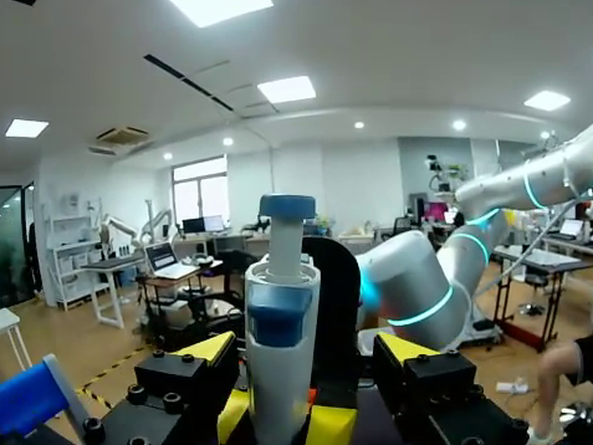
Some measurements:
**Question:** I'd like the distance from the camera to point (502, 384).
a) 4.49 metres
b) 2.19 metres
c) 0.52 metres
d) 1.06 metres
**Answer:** d

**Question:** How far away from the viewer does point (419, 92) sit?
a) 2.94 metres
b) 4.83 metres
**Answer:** a

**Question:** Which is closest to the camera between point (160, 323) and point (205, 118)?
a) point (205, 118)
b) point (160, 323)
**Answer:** b

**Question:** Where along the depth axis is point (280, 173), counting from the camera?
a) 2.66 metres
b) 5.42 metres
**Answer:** b

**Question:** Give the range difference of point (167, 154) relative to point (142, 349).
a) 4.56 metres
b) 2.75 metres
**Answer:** b

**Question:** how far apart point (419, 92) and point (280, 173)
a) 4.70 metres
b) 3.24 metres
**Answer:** b

